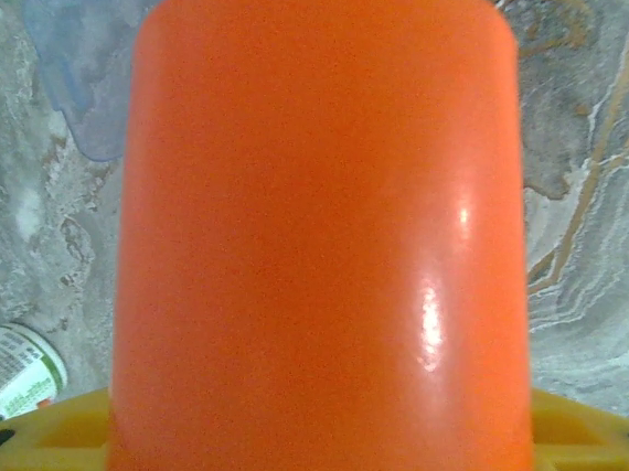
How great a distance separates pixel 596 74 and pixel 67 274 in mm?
205

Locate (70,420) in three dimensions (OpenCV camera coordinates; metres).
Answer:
(-0.038, 0.029, 0.066)

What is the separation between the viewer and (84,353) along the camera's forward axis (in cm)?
22.4

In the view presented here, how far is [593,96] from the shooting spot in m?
0.09

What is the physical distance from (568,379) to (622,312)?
27 millimetres

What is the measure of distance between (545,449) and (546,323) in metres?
0.07

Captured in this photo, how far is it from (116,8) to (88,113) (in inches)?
1.49

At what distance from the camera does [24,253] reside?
198mm

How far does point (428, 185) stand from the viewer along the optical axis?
4.7cm

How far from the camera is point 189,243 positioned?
4.8 cm

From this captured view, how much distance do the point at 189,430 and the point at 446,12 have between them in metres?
0.06

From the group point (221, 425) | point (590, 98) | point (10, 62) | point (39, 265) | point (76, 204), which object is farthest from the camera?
point (39, 265)

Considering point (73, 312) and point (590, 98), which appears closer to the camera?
point (590, 98)

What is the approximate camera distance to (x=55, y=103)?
145 mm

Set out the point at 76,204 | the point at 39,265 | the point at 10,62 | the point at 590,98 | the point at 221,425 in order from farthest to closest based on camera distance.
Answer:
the point at 39,265, the point at 76,204, the point at 10,62, the point at 590,98, the point at 221,425

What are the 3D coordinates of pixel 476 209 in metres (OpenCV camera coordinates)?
(0.018, -0.003, 0.049)

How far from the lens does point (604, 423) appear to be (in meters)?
0.07

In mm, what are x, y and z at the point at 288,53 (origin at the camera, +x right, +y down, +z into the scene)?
(-3, -20, 46)

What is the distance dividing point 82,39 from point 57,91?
0.077ft

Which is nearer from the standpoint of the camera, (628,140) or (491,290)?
(491,290)

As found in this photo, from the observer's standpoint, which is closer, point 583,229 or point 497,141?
point 497,141

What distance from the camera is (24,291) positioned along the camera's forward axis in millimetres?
216

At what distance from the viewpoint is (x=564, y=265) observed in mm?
107
